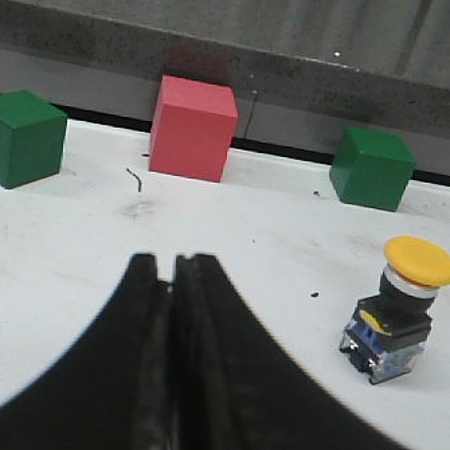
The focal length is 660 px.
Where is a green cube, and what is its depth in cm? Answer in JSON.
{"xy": [16, 135], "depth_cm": 43.8}
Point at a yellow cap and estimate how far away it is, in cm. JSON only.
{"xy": [417, 261], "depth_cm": 34.4}
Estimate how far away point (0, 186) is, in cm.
45.7
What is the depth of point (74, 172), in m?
0.495
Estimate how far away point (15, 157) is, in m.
0.447
